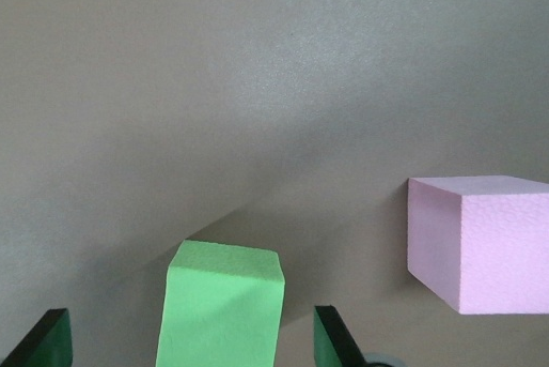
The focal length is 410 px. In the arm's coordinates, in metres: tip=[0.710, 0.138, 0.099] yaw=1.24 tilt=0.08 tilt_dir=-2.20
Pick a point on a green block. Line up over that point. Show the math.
Green block: at (223, 289)
Spot straight below the gripper: (206, 268)
Error right in the picture ~ 0.010 m
Error up in the picture ~ -0.009 m
Picture right, in the arm's axes = (cos(yaw), sin(yaw)) = (cos(1.24), sin(1.24)) = (0.325, 0.946)
Picture up, in the arm's axes = (-sin(yaw), cos(yaw)) = (-0.946, 0.325)
Move = error right * picture right + error up * picture up = 0.010 * (0.325, 0.946) + (-0.009) * (-0.946, 0.325) = (0.012, 0.007) m
New position = tip + move = (0.710, 0.138) + (0.012, 0.007) = (0.722, 0.145) m
Distance to move = sqrt(0.012**2 + 0.007**2) = 0.014 m
Already lined up (within 0.02 m)? 0.014 < 0.02, so yes
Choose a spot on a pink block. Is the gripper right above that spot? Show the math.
Pink block: at (482, 232)
Spot straight below the gripper: (206, 268)
Error right in the picture ~ 0.135 m
Error up in the picture ~ 0.020 m
Picture right, in the arm's axes = (cos(yaw), sin(yaw)) = (cos(1.24), sin(1.24)) = (0.325, 0.946)
Picture up, in the arm's axes = (-sin(yaw), cos(yaw)) = (-0.946, 0.325)
Move = error right * picture right + error up * picture up = 0.135 * (0.325, 0.946) + 0.020 * (-0.946, 0.325) = (0.025, 0.134) m
New position = tip + move = (0.710, 0.138) + (0.025, 0.134) = (0.735, 0.272) m
Distance to move = sqrt(0.025**2 + 0.134**2) = 0.136 m
Lined up (within 0.02 m)? 0.136 >= 0.02, so no
